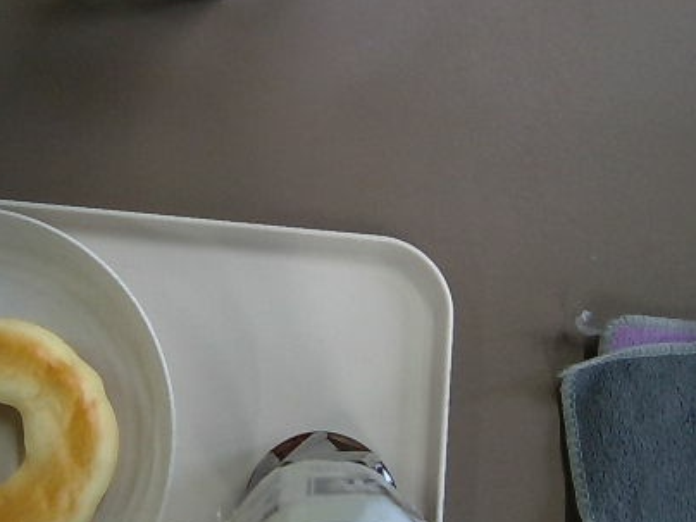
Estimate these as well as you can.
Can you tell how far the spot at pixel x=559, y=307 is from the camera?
37.5 centimeters
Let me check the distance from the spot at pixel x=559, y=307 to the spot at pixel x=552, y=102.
10.0 centimeters
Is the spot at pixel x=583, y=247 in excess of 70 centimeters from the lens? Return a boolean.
false
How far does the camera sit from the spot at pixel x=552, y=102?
39.5 centimeters
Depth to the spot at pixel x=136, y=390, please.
33.8 centimeters
